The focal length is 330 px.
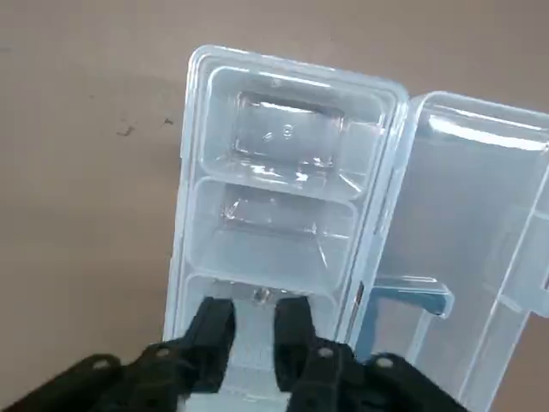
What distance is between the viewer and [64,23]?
0.243 metres

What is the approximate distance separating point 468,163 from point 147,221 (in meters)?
0.266

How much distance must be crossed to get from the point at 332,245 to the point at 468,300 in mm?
121

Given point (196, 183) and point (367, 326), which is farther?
point (367, 326)

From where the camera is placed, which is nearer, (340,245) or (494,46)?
(340,245)

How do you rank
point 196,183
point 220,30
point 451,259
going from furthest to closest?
point 451,259
point 220,30
point 196,183

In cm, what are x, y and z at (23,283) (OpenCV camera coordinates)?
(-22.7, 6.6, 29.4)

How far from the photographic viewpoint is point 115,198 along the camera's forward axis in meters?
0.275

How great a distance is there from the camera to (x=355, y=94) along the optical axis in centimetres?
17.6

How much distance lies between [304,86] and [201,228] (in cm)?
10.5

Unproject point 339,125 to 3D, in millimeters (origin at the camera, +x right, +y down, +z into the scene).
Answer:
(48, -65, 257)

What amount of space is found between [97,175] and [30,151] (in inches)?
2.19

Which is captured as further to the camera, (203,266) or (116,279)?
(116,279)

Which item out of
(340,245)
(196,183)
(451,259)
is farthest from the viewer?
(451,259)

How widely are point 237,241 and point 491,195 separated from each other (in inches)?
8.03

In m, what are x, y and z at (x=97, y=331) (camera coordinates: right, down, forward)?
(-0.167, 0.113, 0.306)

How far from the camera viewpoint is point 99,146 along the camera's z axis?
26.5cm

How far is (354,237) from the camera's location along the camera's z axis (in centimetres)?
19.5

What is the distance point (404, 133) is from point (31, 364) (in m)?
0.382

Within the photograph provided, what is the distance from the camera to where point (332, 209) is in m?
0.260

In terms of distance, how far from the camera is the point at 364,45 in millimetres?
245

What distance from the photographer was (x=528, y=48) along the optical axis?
0.245 metres

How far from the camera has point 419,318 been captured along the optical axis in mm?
240
